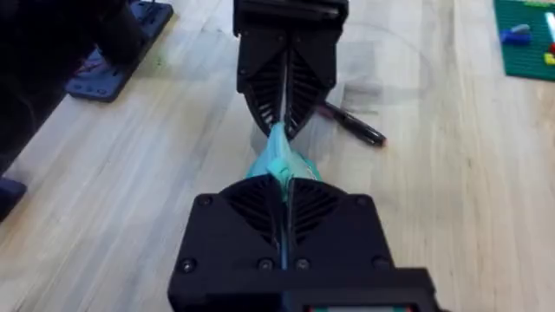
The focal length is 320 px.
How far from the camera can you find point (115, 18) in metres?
0.404

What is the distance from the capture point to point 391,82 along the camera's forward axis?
409mm

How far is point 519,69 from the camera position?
0.405 m

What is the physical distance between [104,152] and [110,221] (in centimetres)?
9.1

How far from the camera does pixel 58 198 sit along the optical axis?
1.127 ft

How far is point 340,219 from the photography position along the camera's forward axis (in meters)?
0.137

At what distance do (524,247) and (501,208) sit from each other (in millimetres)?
39

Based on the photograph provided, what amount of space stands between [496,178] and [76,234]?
43.7 cm

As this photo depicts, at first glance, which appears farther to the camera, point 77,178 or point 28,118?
point 28,118

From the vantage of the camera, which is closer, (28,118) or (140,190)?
(140,190)

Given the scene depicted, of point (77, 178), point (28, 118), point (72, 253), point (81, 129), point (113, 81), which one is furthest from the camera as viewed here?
point (28, 118)

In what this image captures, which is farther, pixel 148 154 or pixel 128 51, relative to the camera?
pixel 128 51

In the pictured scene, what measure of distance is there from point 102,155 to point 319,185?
308mm

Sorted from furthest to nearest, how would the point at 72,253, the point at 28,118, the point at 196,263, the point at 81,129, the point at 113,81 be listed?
1. the point at 28,118
2. the point at 113,81
3. the point at 81,129
4. the point at 72,253
5. the point at 196,263

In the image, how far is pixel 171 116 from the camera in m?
0.396

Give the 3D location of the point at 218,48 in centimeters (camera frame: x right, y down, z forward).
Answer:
(-9.0, -15.0, 45.9)

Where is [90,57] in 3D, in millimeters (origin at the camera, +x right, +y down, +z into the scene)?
(-270, -133, 448)

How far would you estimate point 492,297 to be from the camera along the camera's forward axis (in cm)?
27.3

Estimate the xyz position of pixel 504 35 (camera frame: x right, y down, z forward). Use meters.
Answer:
(0.301, -0.156, 0.428)

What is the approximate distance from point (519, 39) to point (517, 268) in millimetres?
309

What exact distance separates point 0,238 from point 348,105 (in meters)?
0.403

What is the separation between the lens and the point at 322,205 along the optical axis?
0.149m

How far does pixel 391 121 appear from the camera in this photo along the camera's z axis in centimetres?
37.6
